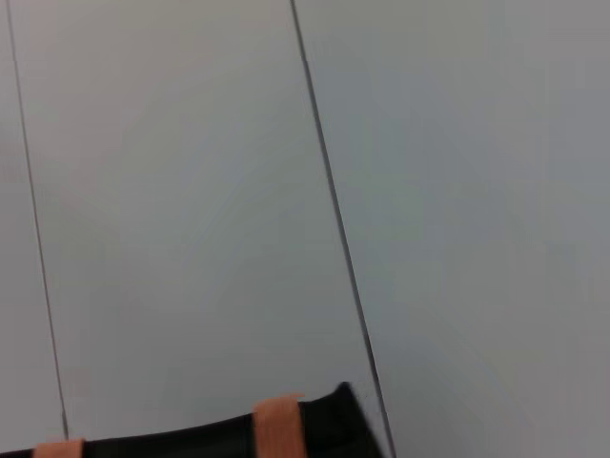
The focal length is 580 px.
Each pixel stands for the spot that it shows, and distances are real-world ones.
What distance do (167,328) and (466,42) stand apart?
1.382 ft

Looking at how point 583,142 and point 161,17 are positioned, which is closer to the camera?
point 583,142

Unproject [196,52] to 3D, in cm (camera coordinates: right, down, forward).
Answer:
(-12.8, -19.9, 64.8)

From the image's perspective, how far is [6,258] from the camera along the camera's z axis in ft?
2.48

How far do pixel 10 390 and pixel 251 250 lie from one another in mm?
395

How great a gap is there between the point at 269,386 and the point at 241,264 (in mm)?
127

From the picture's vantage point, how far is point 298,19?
22.58 inches

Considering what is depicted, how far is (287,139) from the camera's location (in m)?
0.59

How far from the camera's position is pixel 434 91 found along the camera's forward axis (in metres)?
0.50

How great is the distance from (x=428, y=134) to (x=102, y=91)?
41.5 centimetres

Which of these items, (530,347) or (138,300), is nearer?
(530,347)

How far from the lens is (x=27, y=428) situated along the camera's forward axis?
0.73 metres

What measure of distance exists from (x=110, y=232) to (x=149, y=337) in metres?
0.14

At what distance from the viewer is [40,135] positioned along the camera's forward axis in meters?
0.74

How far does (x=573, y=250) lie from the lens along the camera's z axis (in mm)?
451

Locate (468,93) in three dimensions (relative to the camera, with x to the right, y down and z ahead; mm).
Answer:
(133, -116, 491)

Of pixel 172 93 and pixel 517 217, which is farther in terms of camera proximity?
pixel 172 93

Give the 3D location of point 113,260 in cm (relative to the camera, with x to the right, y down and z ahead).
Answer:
(-23.1, 3.6, 67.8)

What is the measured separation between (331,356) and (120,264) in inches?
11.16

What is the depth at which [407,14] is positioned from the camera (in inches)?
20.41

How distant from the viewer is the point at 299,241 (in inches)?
22.71
